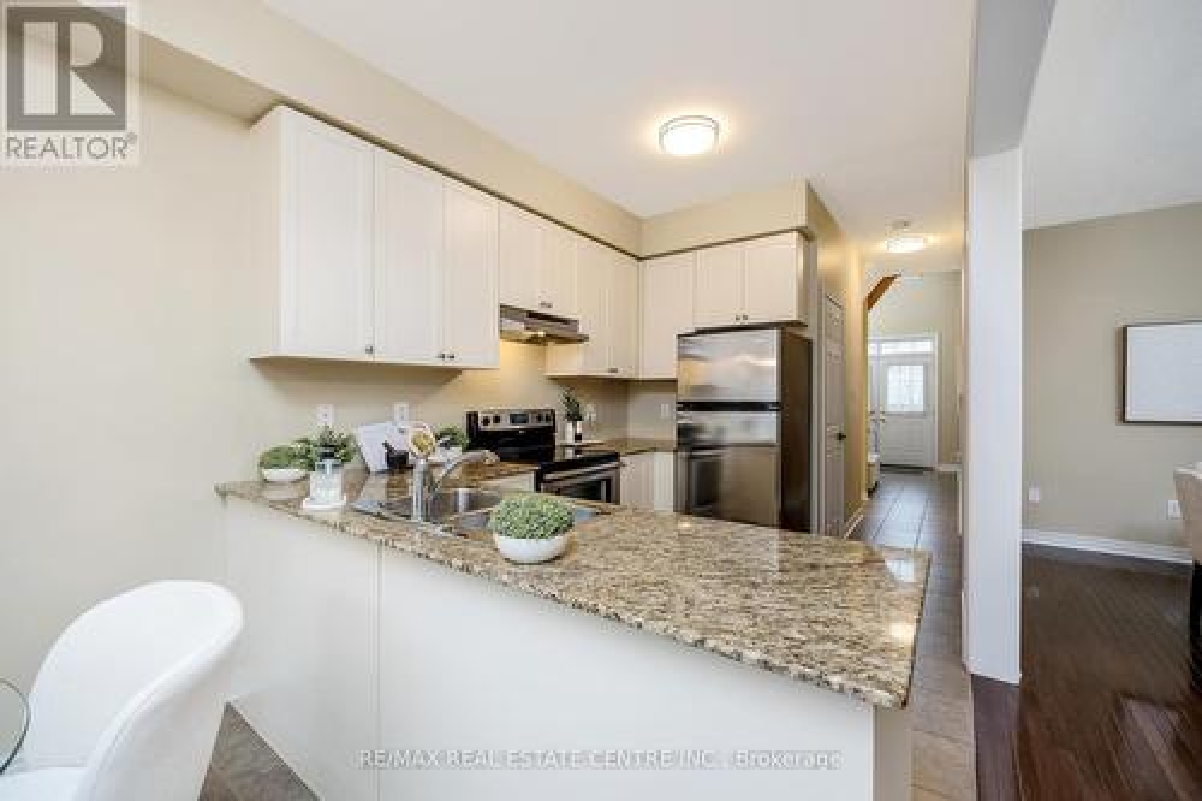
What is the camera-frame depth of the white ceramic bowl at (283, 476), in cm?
202.1
